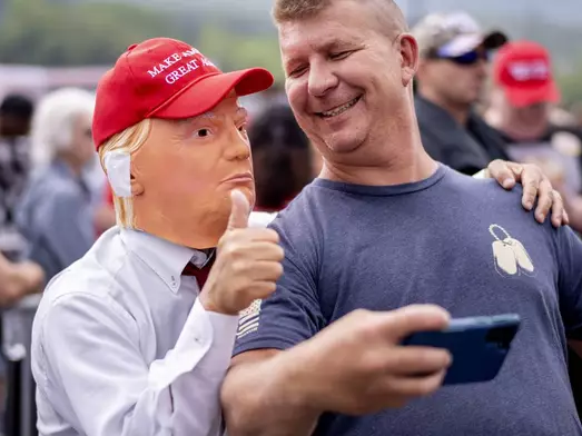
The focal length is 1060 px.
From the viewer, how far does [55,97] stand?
6.75 m

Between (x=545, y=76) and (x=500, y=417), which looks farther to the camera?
(x=545, y=76)

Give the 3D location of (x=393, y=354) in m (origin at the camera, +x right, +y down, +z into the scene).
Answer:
(0.17, 0.22, 1.72)

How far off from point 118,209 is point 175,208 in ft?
0.63

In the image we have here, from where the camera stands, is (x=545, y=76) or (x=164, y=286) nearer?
(x=164, y=286)

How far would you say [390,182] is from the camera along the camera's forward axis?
98.8 inches

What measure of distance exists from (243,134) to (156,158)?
8.7 inches

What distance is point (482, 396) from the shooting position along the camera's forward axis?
2.25 metres

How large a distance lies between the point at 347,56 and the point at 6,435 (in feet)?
10.8

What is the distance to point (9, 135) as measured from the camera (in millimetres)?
7770

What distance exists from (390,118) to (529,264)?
0.47m

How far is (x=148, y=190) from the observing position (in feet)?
7.95

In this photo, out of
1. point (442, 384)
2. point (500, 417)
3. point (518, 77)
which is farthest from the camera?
point (518, 77)

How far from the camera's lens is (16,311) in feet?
15.9

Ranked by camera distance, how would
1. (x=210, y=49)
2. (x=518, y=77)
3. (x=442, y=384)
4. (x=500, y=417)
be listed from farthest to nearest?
(x=210, y=49) → (x=518, y=77) → (x=500, y=417) → (x=442, y=384)

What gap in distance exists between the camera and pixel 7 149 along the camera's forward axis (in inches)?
304

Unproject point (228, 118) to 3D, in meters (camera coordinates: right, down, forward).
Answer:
(-0.14, -0.23, 2.45)

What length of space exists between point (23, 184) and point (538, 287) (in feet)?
19.0

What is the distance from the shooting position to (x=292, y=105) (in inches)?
97.4

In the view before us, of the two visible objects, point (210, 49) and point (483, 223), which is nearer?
point (483, 223)

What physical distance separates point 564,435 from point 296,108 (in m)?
0.95

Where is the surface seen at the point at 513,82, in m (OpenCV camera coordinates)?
(1.26, -0.76, 6.00)

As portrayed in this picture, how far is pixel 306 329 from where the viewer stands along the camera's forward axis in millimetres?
2188
